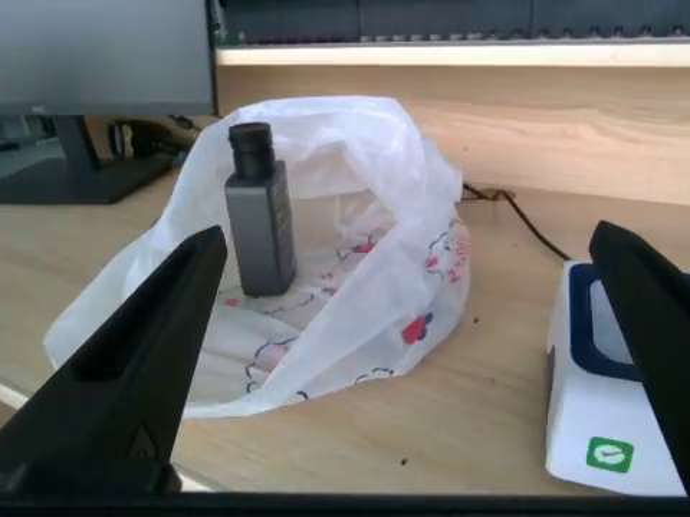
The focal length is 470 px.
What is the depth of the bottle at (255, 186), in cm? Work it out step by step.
Real size ~ 14.3 cm
Opposite edges: (248, 124), (269, 295)
Apparent size = sqrt((269 - 248)**2 + (295 - 124)**2) = 172 px
Depth = focal length * real size / apparent size = 470 * 14.3 / 172 = 39.1 cm
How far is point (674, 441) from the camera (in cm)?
8.8
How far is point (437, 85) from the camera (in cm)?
61.1
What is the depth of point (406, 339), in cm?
31.1
